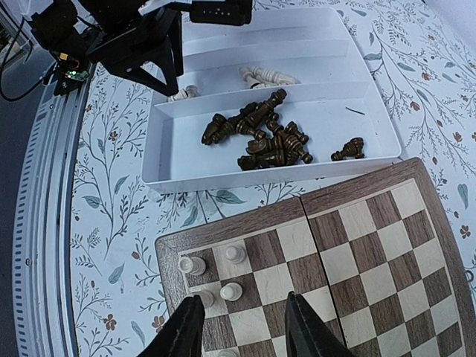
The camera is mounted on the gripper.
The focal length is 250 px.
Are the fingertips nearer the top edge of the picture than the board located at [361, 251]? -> No.
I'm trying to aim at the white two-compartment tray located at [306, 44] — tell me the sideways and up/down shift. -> The move is 9.0 cm to the right and 12.0 cm up.
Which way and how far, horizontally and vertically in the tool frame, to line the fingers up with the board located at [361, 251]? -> Aligning the claw with the board located at [361, 251] in the end effector's frame takes 10.6 cm to the right and 5.6 cm down.
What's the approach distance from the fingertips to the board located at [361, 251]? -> Around 9.0 cm forward.
